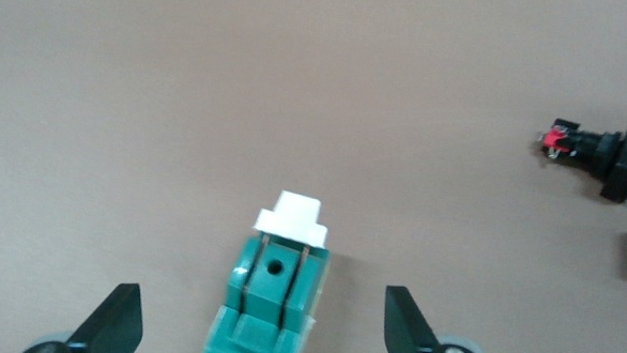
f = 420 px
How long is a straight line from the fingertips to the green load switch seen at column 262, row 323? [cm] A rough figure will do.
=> 5 cm
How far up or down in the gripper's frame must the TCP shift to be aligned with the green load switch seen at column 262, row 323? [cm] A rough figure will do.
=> down by 3 cm
